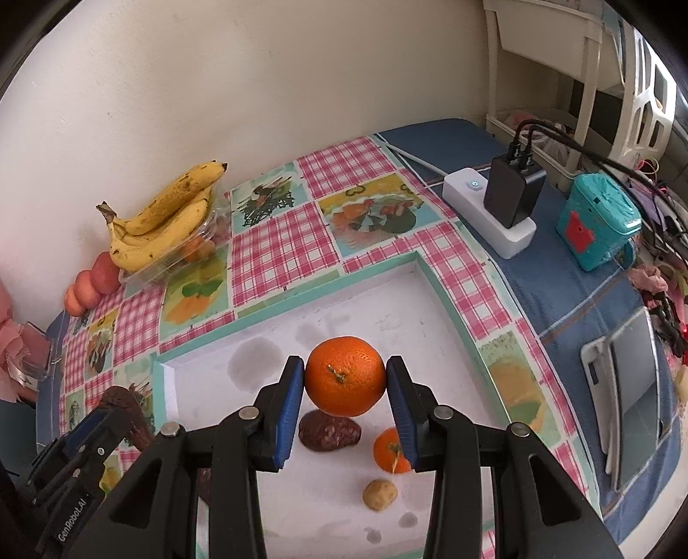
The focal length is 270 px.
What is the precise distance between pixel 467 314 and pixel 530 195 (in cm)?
12.6

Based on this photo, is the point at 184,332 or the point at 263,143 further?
the point at 263,143

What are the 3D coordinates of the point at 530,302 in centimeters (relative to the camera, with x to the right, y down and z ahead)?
(17.6, 1.9, 20.5)

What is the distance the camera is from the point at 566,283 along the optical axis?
0.20m

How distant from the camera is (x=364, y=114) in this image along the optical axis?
1.262ft

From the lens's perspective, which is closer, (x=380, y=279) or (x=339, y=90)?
(x=380, y=279)

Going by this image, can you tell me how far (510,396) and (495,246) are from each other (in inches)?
5.90

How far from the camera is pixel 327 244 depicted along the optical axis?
0.924ft

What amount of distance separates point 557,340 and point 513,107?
0.47 meters

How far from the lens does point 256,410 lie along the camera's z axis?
7.3cm

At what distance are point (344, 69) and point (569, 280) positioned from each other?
41.4 centimetres

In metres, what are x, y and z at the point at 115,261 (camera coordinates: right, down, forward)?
(-0.323, -0.031, 0.271)

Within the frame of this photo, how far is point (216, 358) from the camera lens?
0.24m

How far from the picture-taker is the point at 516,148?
0.17 metres

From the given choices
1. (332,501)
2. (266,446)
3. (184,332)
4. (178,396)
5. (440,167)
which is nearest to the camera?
(266,446)

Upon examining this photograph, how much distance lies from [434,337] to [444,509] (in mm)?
180

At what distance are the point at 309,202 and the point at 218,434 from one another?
32.0cm

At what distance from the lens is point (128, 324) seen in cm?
30.2

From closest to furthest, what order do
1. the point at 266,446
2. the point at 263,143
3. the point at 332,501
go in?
the point at 266,446
the point at 332,501
the point at 263,143

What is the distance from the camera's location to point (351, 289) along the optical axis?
0.781ft

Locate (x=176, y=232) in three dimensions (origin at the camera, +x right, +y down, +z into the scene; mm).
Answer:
(-211, -63, 284)

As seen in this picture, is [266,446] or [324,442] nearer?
[266,446]

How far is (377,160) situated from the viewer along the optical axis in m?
0.36
